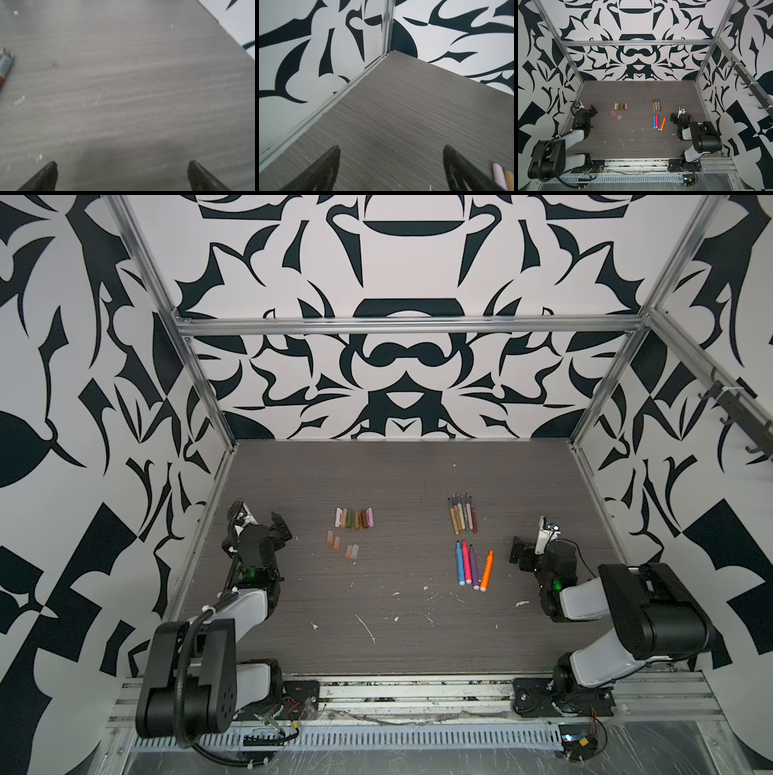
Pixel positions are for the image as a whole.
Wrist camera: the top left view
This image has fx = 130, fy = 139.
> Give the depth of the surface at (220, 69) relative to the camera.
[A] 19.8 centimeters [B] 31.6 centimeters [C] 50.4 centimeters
A
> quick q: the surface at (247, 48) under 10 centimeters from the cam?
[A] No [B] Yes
A
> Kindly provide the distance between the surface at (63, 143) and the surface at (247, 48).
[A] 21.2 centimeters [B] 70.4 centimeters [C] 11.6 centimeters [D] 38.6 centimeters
D
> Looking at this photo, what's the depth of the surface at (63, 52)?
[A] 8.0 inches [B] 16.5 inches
A
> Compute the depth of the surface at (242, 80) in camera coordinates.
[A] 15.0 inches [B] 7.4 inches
B
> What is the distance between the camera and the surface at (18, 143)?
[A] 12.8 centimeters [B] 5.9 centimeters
A
